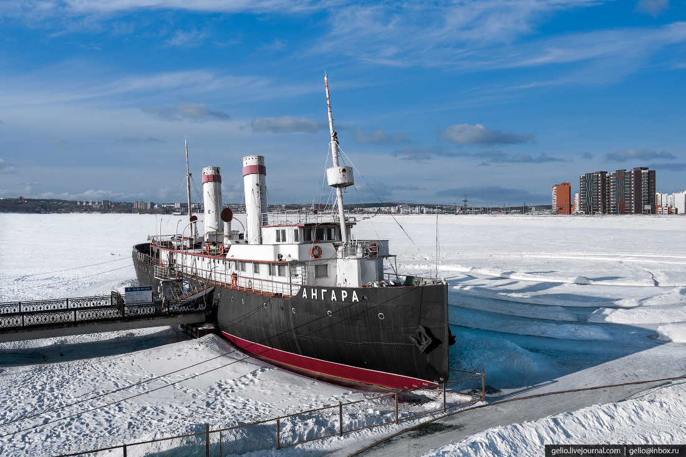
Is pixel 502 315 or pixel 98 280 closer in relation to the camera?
pixel 502 315

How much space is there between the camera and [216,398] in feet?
50.8

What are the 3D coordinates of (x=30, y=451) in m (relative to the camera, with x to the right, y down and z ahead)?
(-8.99, 6.41, 11.84)

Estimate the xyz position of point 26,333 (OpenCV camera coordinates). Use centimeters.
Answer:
(-1475, 488, 1916)

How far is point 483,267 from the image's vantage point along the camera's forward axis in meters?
42.7

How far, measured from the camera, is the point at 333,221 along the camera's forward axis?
2067 centimetres

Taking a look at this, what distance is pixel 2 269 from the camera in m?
45.9

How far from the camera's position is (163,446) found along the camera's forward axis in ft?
36.6

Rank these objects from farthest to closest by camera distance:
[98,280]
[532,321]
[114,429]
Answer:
[98,280] > [532,321] > [114,429]

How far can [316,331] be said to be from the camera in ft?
56.2

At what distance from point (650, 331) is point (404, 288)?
16294 mm

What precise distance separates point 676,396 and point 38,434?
19876mm

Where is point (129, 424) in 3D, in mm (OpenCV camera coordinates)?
(-6993, 6411, 13461)

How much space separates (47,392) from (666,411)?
70.2ft

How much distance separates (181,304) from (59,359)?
6251 millimetres

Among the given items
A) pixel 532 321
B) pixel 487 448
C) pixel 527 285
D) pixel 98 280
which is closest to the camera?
pixel 487 448

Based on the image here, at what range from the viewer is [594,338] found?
21484mm

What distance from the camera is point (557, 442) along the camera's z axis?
34.6 ft

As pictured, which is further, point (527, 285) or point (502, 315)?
point (527, 285)

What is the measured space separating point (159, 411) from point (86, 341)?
38.8 ft

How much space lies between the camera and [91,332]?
20062 millimetres

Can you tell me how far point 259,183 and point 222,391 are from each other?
12848 millimetres

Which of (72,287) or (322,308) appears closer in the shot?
(322,308)
